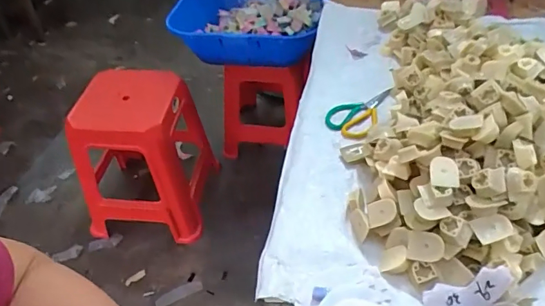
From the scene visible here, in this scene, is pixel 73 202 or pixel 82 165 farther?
pixel 73 202

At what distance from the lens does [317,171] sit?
82.5 cm

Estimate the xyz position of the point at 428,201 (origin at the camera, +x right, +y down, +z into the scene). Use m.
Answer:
(0.235, 0.073, 0.666)

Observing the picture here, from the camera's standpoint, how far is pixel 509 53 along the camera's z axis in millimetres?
901

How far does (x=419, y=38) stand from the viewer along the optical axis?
42.22 inches

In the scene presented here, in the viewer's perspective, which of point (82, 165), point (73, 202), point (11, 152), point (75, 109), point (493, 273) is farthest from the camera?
point (11, 152)

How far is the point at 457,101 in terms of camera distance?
0.788 metres

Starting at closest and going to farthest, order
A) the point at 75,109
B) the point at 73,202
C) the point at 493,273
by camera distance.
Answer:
the point at 493,273 < the point at 75,109 < the point at 73,202

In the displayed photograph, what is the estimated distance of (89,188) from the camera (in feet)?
4.746

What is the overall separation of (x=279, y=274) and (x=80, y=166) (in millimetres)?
961

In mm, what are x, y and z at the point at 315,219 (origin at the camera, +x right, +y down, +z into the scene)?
(74, 113, 751)

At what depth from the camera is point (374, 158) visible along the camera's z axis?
772 mm

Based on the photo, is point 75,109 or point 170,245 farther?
point 170,245

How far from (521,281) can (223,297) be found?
3.222 feet

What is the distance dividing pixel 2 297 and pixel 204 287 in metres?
1.213

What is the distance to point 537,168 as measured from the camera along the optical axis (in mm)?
686

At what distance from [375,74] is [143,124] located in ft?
2.156

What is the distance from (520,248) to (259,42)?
93.4cm

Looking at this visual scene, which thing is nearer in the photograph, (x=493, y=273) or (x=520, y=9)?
(x=493, y=273)

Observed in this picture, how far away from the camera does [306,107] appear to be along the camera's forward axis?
0.999 meters

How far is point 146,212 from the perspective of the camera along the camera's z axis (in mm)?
1463

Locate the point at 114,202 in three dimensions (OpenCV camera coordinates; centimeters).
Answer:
(-53.0, 16.5, 148.0)

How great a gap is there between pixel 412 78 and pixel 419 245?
42.4 cm
